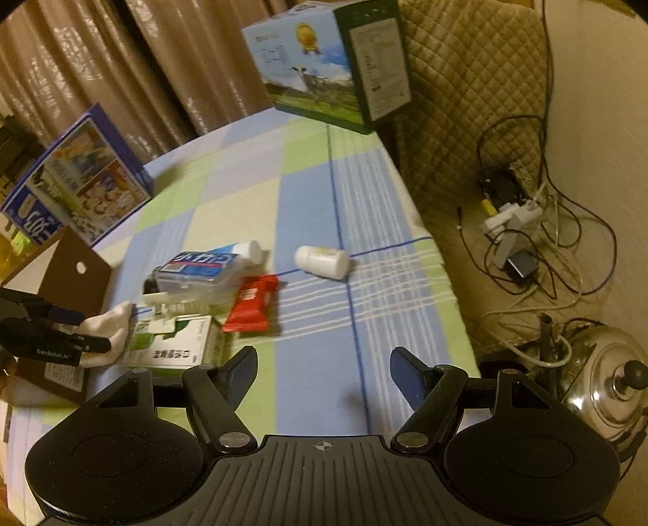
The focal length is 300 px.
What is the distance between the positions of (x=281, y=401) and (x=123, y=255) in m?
0.397

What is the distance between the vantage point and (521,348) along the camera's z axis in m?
0.503

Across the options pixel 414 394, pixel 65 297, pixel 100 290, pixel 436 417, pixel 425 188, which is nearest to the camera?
pixel 436 417

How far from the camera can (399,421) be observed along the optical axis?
20.6 cm

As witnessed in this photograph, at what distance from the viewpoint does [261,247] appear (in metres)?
0.332

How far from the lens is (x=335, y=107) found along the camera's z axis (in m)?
0.422

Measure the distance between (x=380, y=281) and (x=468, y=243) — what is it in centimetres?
46.4

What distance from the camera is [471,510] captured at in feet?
0.116

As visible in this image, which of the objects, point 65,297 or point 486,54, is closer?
point 65,297

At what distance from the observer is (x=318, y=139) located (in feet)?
1.481

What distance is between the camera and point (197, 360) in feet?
0.821

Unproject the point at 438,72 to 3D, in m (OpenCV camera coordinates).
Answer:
(0.223, -0.407, 0.463)

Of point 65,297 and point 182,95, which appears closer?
point 65,297

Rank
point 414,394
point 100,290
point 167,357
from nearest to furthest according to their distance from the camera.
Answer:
point 414,394, point 167,357, point 100,290

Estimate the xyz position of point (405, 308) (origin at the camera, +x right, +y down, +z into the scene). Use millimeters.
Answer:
(70, 25, 258)

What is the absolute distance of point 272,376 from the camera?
257 millimetres

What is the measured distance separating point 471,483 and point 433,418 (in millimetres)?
24

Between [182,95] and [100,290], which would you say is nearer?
[100,290]

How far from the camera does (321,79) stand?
0.388 m

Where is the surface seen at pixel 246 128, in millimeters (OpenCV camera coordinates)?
(-162, -312, 558)

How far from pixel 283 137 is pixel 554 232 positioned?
2.162ft

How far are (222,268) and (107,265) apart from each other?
0.306m

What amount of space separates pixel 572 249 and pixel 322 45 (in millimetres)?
690
